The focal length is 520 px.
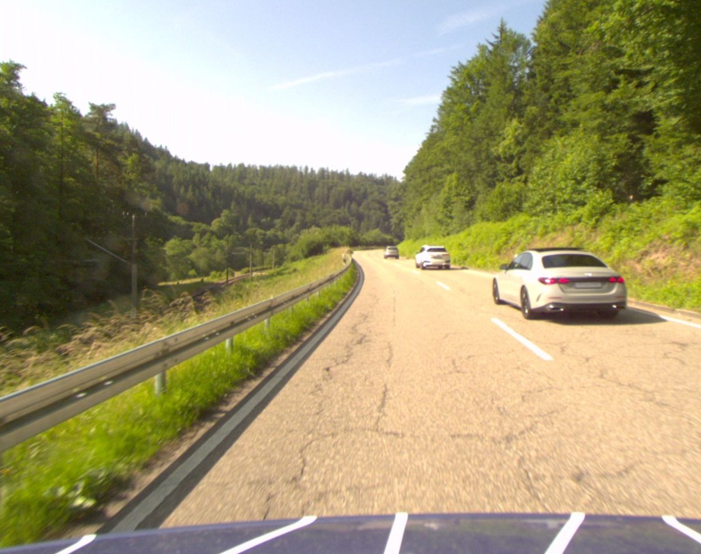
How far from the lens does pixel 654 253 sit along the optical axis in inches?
566

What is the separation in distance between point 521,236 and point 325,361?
24538 millimetres

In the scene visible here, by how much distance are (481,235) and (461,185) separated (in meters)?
27.9

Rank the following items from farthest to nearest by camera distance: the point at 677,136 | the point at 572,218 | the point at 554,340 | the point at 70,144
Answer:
1. the point at 70,144
2. the point at 572,218
3. the point at 677,136
4. the point at 554,340

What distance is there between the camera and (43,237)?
52850 millimetres

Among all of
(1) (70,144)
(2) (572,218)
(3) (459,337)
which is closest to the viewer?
(3) (459,337)

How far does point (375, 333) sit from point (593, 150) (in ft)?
66.7

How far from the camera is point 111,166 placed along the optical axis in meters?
76.6

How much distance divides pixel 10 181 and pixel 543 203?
1556 inches

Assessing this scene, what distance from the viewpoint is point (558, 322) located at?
327 inches

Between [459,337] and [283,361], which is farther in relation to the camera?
[459,337]

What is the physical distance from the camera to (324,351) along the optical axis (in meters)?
8.98

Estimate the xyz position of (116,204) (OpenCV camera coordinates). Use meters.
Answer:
(-32.52, -10.49, 77.98)

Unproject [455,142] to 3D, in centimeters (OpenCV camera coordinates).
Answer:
(1582, -1939, 7317)

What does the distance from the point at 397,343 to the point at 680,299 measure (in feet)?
22.7

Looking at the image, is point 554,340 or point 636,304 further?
point 554,340

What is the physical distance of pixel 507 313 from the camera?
483 inches

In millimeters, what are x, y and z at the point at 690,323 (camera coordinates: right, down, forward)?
(6942, 934, 9901)

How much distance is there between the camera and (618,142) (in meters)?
27.6

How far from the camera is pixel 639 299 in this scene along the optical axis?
25.7 feet

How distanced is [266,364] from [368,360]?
4.89 feet

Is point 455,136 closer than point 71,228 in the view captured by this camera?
No

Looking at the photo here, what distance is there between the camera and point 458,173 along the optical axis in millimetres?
63614
